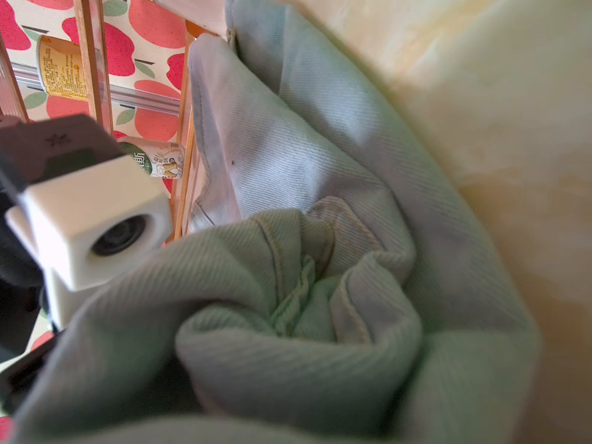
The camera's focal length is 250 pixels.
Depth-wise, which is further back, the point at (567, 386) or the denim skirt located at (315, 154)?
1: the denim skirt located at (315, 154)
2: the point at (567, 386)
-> 1
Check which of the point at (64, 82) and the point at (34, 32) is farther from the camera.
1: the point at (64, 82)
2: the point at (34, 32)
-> 2
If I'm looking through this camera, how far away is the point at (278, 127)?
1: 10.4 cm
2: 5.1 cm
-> 1
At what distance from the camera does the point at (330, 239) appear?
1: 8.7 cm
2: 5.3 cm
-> 1
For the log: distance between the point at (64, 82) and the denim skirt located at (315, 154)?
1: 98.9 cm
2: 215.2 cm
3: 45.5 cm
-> 3
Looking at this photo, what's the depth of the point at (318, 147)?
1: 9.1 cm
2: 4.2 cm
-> 1
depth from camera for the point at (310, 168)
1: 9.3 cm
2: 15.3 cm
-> 1
